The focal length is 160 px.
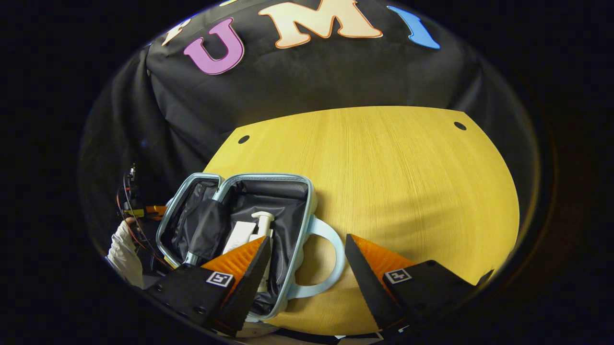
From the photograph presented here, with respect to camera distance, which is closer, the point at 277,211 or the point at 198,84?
the point at 277,211

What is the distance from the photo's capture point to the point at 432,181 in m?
0.26

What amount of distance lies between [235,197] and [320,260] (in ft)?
0.90

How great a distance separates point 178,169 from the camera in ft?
2.10

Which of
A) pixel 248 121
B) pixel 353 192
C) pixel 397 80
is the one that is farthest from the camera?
pixel 248 121

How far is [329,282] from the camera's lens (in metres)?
0.19

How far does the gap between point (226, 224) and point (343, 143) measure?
39.5 cm

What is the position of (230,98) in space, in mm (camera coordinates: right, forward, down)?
(-346, 550, -402)

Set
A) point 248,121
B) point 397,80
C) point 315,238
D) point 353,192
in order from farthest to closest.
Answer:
point 248,121, point 397,80, point 353,192, point 315,238

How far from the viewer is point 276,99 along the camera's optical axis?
57.2cm

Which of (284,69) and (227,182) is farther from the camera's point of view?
(284,69)

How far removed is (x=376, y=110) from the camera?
1.669 ft

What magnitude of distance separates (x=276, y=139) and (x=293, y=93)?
0.793 feet

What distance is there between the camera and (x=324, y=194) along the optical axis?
1.074 feet

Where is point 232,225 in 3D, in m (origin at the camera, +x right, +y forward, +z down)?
(-0.183, 0.329, 0.137)

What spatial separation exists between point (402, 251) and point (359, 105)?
608mm

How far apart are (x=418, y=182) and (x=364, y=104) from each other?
1.481 feet

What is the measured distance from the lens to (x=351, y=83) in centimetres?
47.6

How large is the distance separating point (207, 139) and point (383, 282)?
0.91 m

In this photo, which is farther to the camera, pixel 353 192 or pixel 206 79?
pixel 206 79

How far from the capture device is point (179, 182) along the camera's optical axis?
64.2cm

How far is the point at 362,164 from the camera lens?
35.2 cm

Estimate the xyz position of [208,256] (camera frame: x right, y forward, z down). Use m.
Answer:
(-0.211, 0.236, 0.194)
